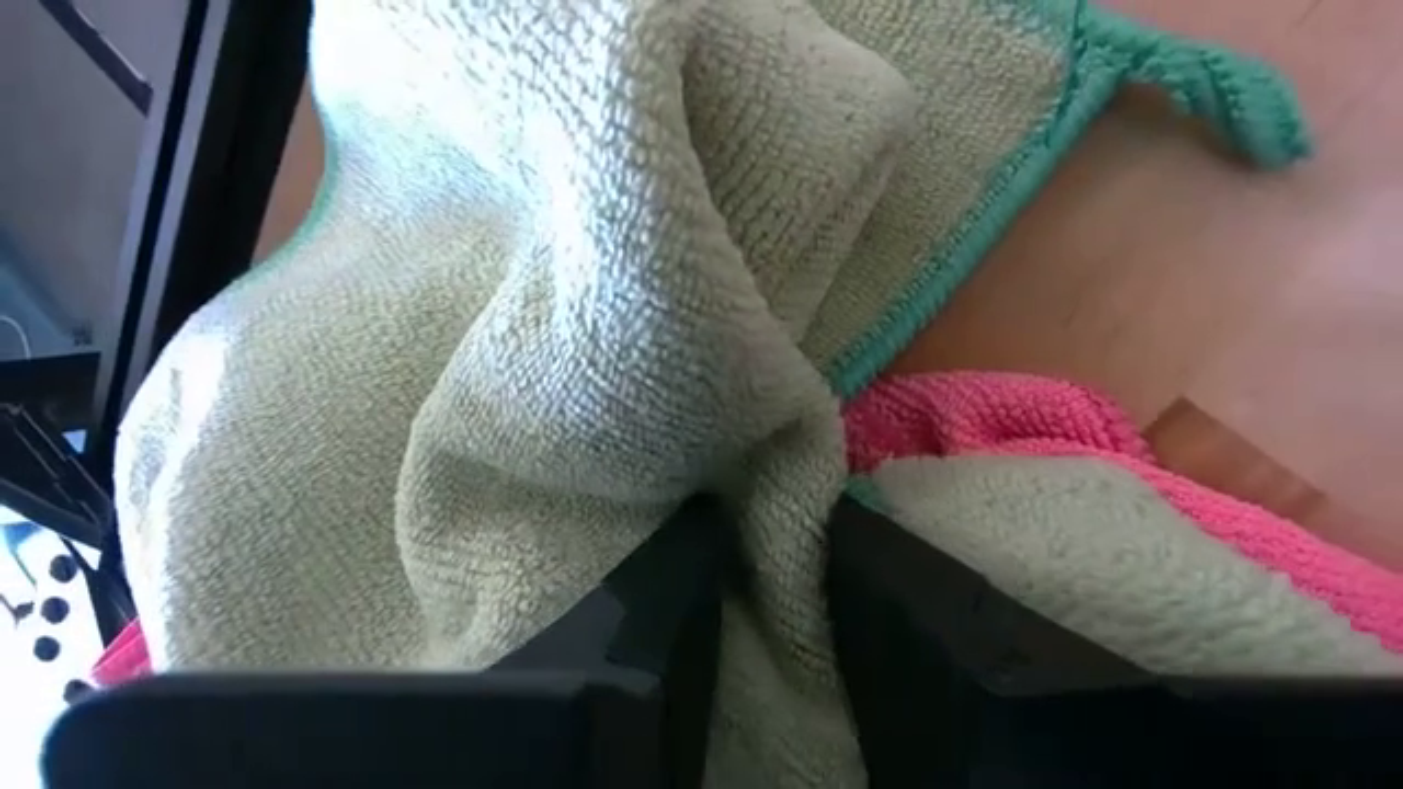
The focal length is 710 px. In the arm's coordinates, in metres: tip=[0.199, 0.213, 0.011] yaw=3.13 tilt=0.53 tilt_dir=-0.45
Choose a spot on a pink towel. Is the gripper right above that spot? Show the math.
Pink towel: pixel (943, 415)
Where the gripper would land: (773, 525)
Gap right in the image ≈ 0.024 m
Gap up in the image ≈ 0.017 m
Image right, in the arm's axes = (cos(yaw), sin(yaw)) = (cos(3.13), sin(3.13)) = (-1.000, 0.012)
Image up, in the arm's axes = (-sin(yaw), cos(yaw)) = (-0.012, -1.000)
Move = gap right × image right + gap up × image up = 0.024 × (-1.000, 0.012) + 0.017 × (-0.012, -1.000) = (-0.024, -0.017) m
Goal = tip + move = (0.199, 0.213) + (-0.024, -0.017) = (0.175, 0.196) m
Distance to move = √((-0.024)² + (-0.017)²) = 0.029 m
Lined up (within 0.02 m)? 0.029 ≥ 0.02, so no
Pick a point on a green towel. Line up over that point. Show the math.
Green towel: pixel (669, 196)
Where the gripper would land: (773, 525)
Gap right in the image ≈ -0.003 m
Gap up in the image ≈ 0.046 m
Image right, in the arm's axes = (cos(yaw), sin(yaw)) = (cos(3.13), sin(3.13)) = (-1.000, 0.012)
Image up, in the arm's axes = (-sin(yaw), cos(yaw)) = (-0.012, -1.000)
Move = gap right × image right + gap up × image up = -0.003 × (-1.000, 0.012) + 0.046 × (-0.012, -1.000) = (0.002, -0.046) m
Goal = tip + move = (0.199, 0.213) + (0.002, -0.046) = (0.201, 0.167) m
Distance to move = √(0.002² + (-0.046)²) = 0.046 m
Lined up before the move (within 0.02 m)? 0.046 ≥ 0.02, so no
